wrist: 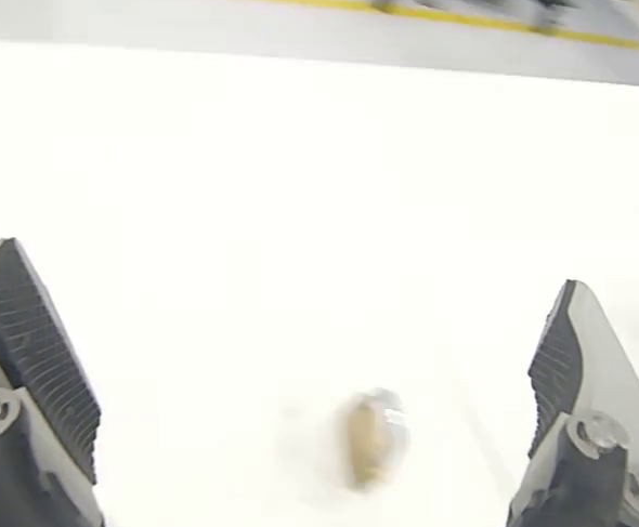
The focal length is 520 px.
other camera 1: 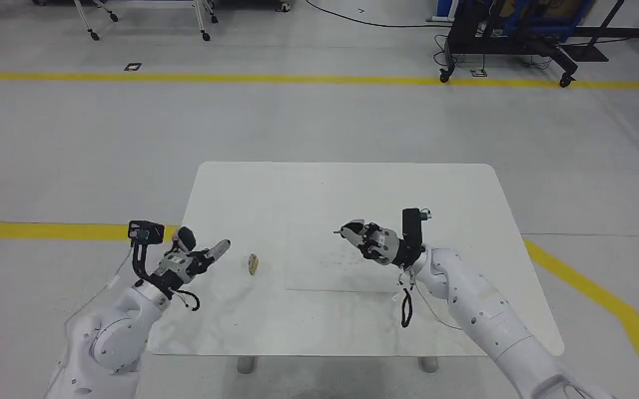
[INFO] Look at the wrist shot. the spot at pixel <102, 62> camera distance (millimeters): 436
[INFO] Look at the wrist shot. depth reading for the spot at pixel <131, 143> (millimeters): 391
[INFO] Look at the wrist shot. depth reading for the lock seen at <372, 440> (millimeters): 281
